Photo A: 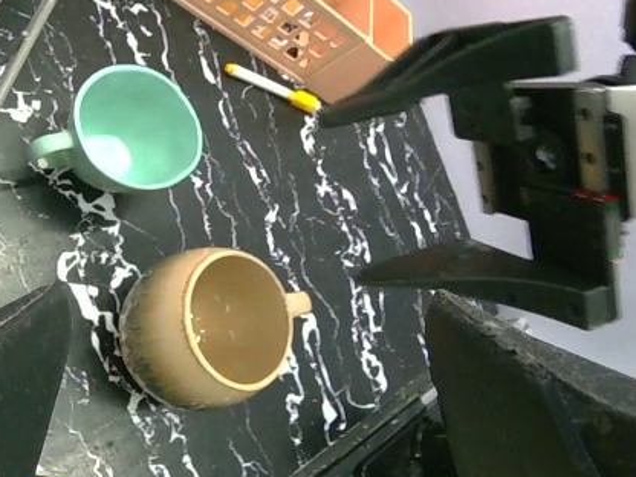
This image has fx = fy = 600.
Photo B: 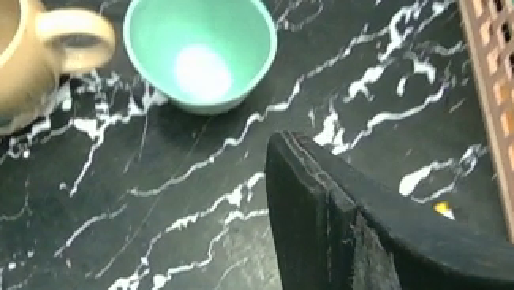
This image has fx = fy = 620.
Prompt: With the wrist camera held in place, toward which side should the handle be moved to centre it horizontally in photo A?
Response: right

